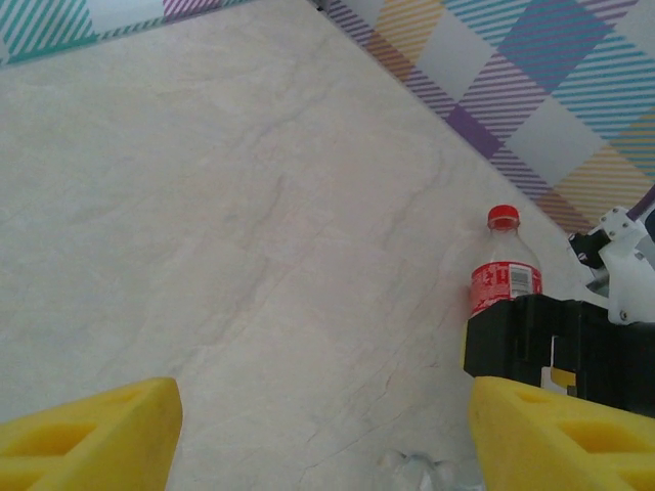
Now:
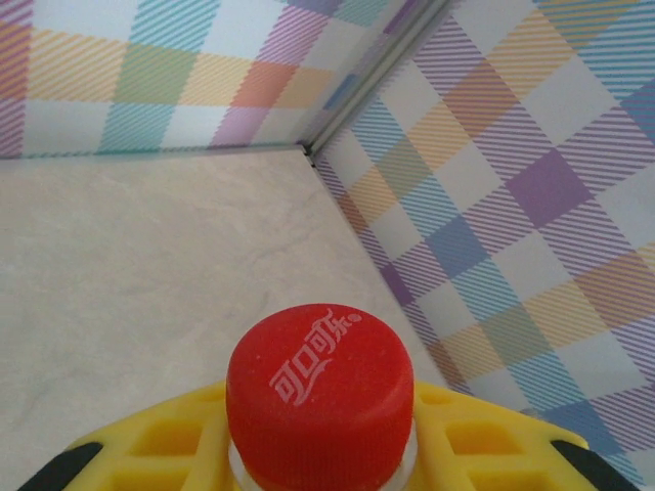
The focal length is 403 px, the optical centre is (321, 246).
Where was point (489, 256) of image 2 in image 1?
[610, 28]
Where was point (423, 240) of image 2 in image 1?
[495, 51]
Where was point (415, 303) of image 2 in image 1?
[504, 148]
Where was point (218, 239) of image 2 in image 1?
[197, 125]
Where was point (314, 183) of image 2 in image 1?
[323, 27]
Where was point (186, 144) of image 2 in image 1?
[131, 20]
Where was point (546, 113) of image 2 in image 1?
out of view
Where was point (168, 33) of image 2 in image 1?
out of view
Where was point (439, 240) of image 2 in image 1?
[520, 40]
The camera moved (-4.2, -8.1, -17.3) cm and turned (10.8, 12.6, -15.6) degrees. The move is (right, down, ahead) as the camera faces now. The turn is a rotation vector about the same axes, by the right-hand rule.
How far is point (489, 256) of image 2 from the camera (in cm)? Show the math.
Match in image 1: (610, 28)
Lens distortion: small
Corrected for the turn = (610, 28) rotated by (-10.8, -12.6, 15.6) degrees = (510, 195)
Shift in y = 195 - 256 = -61 px
Pixels from centre = 195 - 246 = -51 px
Depth = (focal length * move down - pixels from centre * move ahead) / shift = (403 * (-8.1) - (-51) * (-17.3)) / (-61) = (-3264.3 - 882.3) / (-61) = -4146.6 / (-61) = 68.0 cm
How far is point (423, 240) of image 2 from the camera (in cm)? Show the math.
Match in image 1: (495, 51)
Lens distortion: small
Corrected for the turn = (495, 51) rotated by (-10.8, -12.6, 15.6) degrees = (421, 182)
Shift in y = 182 - 240 = -58 px
Pixels from centre = 182 - 246 = -64 px
Depth = (focal length * move down - pixels from centre * move ahead) / shift = (403 * (-8.1) - (-64) * (-17.3)) / (-58) = (-3264.3 - 1107.2) / (-58) = -4371.5 / (-58) = 75.4 cm
